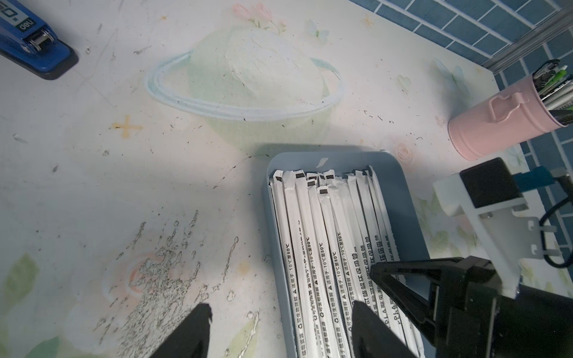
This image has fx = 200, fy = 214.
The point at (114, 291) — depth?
0.161m
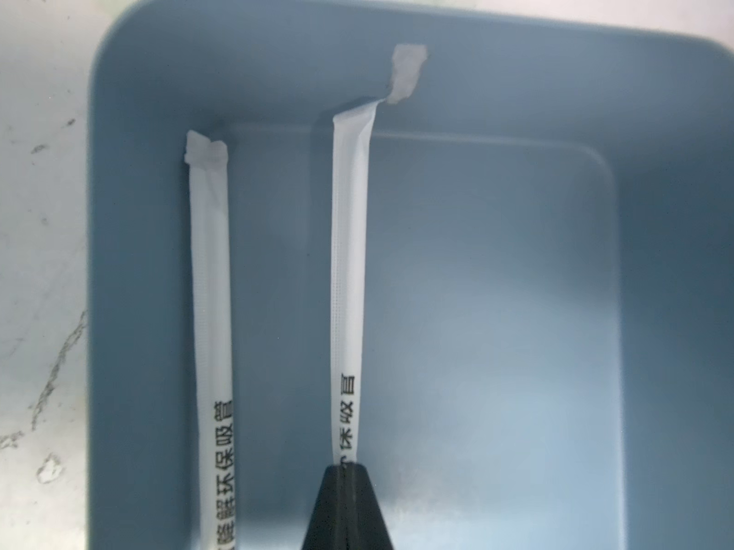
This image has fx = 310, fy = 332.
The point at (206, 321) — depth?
0.095m
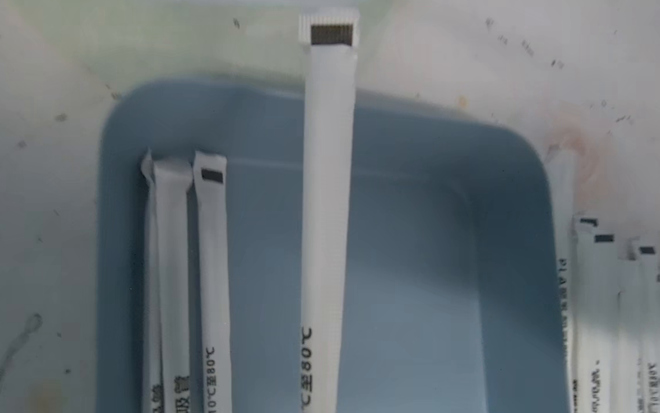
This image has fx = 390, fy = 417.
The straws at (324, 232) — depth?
0.101m
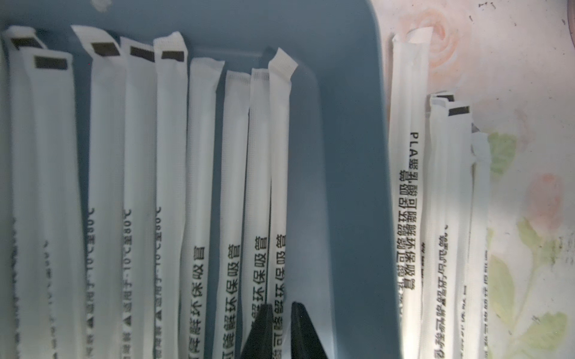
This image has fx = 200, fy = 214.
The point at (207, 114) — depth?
0.094m
